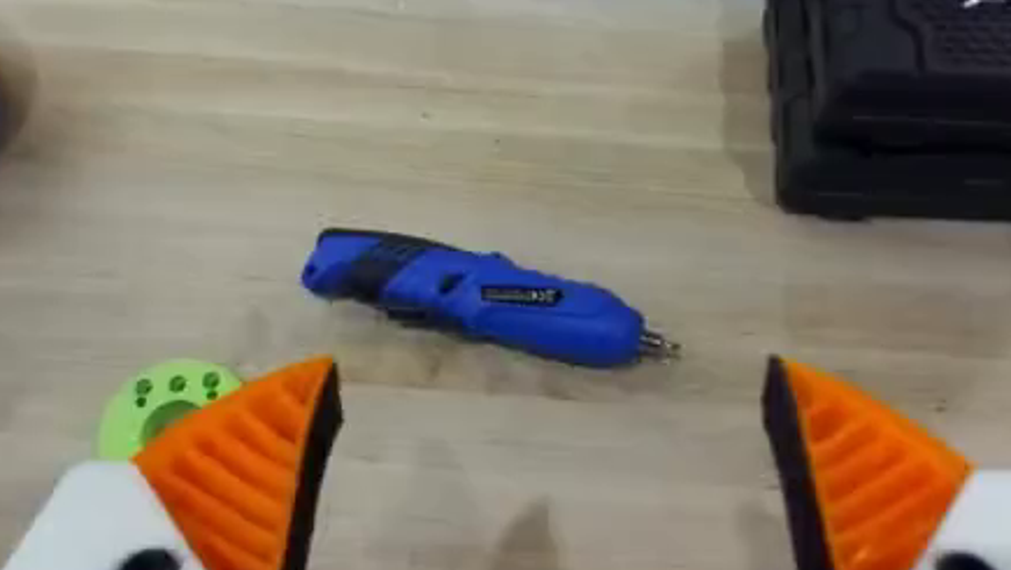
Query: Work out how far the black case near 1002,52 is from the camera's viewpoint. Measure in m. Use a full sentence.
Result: From the lens, the black case near 1002,52 is about 0.453 m away.
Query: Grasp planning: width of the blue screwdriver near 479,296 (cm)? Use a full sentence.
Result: Edge to edge, the blue screwdriver near 479,296 spans 5.3 cm.
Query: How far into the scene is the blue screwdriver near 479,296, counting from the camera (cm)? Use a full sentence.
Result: The distance from the camera to the blue screwdriver near 479,296 is 48.7 cm.
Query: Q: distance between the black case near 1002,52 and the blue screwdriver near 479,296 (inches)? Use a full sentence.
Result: The direct distance between the black case near 1002,52 and the blue screwdriver near 479,296 works out to 12.3 in.
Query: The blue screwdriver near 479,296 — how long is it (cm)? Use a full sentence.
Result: The object referred to as the blue screwdriver near 479,296 is roughly 22.1 cm long.
